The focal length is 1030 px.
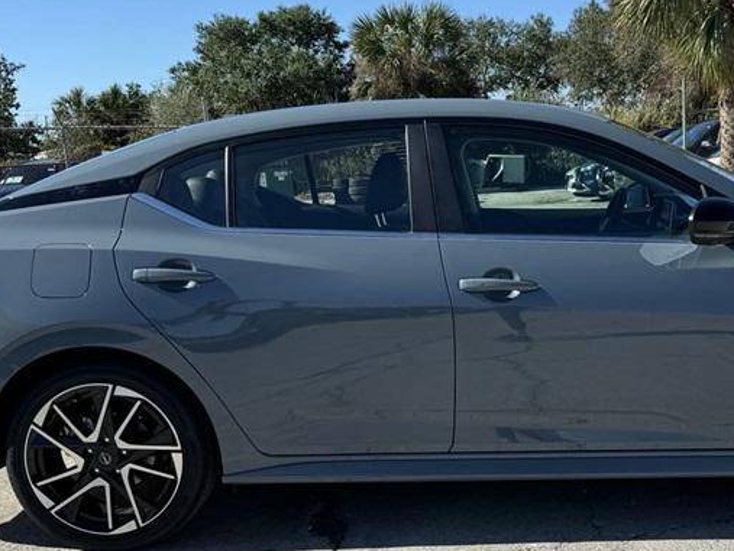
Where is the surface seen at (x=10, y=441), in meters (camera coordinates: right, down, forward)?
(-1.26, 0.60, 3.89)

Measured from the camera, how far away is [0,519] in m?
4.44

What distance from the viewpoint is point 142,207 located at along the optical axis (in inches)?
154

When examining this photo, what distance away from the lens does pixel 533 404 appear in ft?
11.8

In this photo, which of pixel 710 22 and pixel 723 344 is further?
pixel 710 22

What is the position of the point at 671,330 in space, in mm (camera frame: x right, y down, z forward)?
(1060, 190, 3497)

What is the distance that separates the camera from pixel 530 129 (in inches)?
148

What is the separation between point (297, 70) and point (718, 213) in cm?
4255

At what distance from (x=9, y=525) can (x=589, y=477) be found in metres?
2.36

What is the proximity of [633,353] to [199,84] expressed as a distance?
4274cm

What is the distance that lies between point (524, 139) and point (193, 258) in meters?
1.26

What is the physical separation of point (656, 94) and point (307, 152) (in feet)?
122

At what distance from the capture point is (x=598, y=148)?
373 centimetres

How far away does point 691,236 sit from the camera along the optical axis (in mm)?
3524

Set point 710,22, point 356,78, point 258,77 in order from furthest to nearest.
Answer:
point 258,77 → point 356,78 → point 710,22

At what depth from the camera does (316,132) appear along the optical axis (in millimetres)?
3912

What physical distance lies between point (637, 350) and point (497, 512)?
0.98 meters

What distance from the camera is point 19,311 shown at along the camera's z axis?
12.5ft

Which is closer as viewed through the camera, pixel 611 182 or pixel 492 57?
pixel 611 182

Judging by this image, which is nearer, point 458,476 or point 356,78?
point 458,476

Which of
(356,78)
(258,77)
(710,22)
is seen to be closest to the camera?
(710,22)

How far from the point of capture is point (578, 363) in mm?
3546

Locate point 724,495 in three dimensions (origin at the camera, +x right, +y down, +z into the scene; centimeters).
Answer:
(147, 90, 405)
